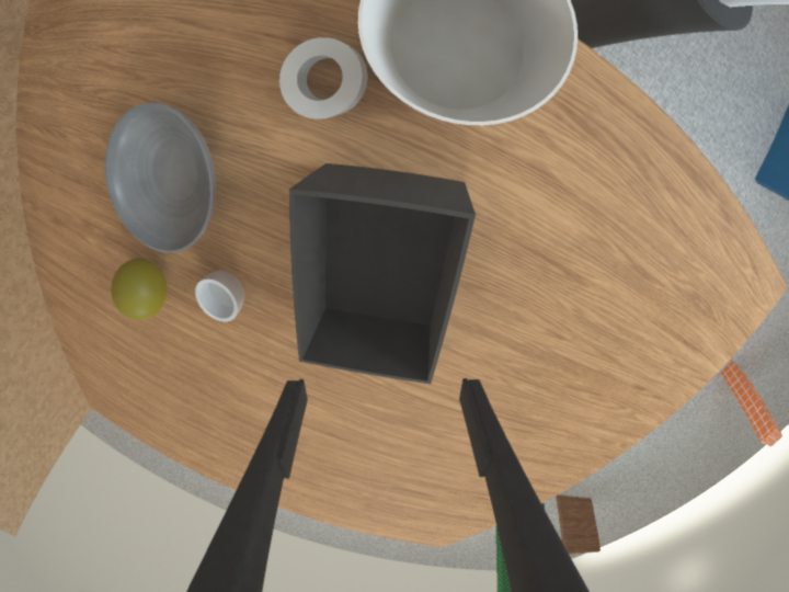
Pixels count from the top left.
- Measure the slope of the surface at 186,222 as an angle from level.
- 32°.
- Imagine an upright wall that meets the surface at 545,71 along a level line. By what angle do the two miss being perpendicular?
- 89°.
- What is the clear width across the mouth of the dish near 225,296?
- 42 millimetres.
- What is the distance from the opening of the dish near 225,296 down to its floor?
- 18 millimetres.
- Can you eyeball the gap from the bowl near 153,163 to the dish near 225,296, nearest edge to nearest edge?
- 39 millimetres.
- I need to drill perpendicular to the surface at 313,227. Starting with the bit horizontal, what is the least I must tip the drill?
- 0°.
